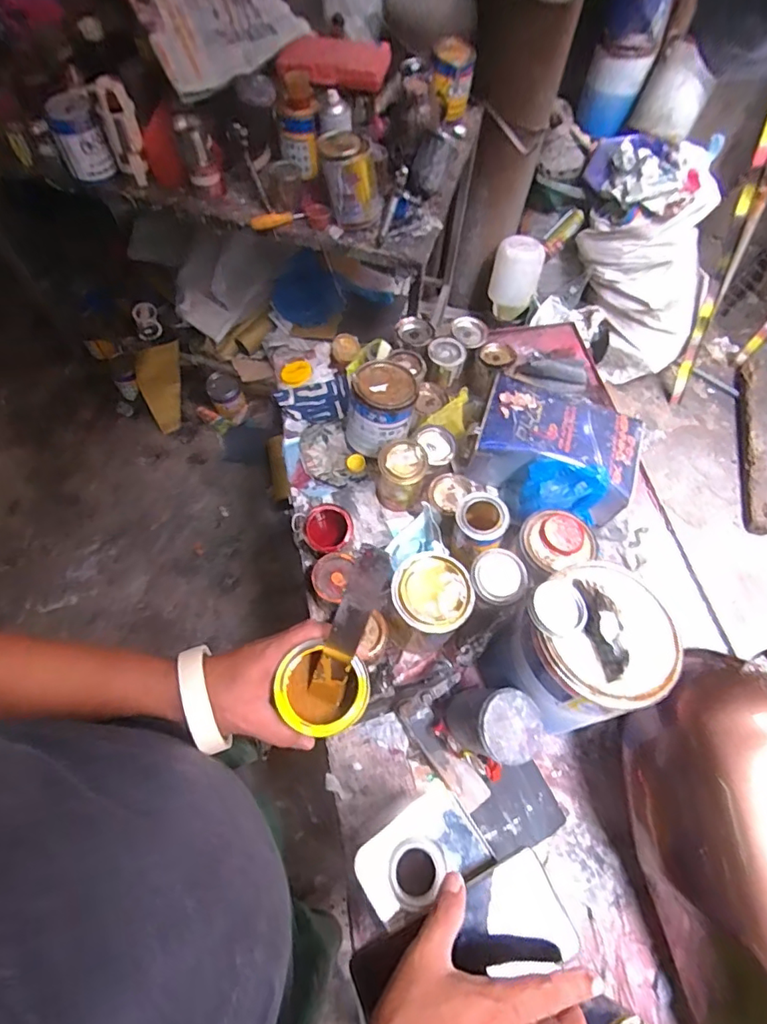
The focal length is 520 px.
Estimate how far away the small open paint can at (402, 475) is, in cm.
80.0
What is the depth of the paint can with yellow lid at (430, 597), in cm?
72.1
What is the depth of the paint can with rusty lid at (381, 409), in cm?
85.1
